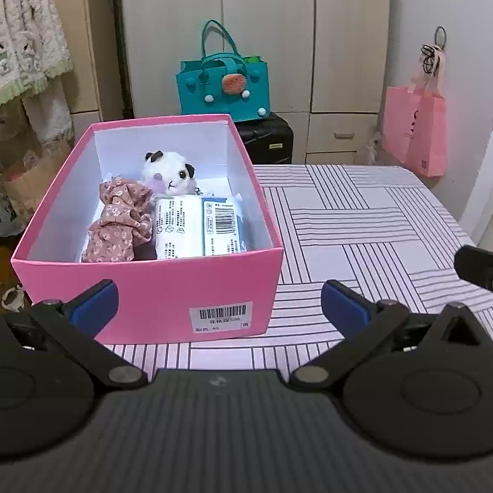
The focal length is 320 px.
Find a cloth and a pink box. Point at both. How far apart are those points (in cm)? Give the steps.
Cloth: at (123, 227), depth: about 27.5 cm
Pink box: at (163, 296), depth: about 22.6 cm
Offset across the image: about 6.5 cm
Depth offset = 27.5 - 22.6 = 4.9 cm
Straight-line distance = sqrt(offset across the image^2 + depth offset^2) = sqrt(6.5^2 + 4.9^2) = 8.1 cm
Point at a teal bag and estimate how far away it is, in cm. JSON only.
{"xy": [227, 82], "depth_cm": 93.9}
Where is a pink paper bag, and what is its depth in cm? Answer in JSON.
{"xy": [414, 125], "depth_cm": 91.7}
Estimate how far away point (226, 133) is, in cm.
45.6
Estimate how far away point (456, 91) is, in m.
0.734
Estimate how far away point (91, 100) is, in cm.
122.3
